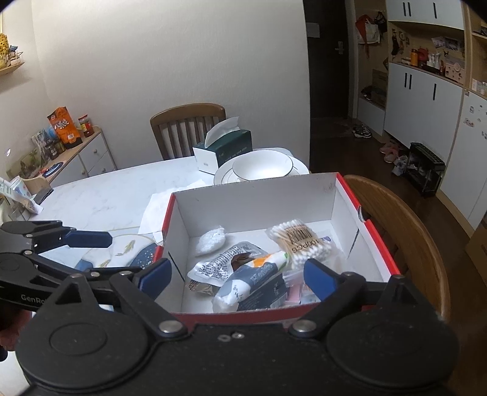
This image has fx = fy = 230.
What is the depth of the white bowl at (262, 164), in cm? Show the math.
Physical size ≈ 11.8 cm
Edges: (232, 167), (292, 161)
Size in the image = √((292 − 232)² + (167 − 161)²) = 60 px
Depth = focal length × physical size ÷ size in the image = 230 × 11.8 ÷ 60 = 45.2 cm
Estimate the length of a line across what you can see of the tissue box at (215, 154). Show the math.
Physical size ≈ 16.2 cm
Edges: (196, 161), (251, 143)
Size in the image = √((251 − 196)² + (161 − 143)²) = 58 px
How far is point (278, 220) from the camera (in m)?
0.41
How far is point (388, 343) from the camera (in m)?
0.04
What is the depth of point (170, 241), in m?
0.32
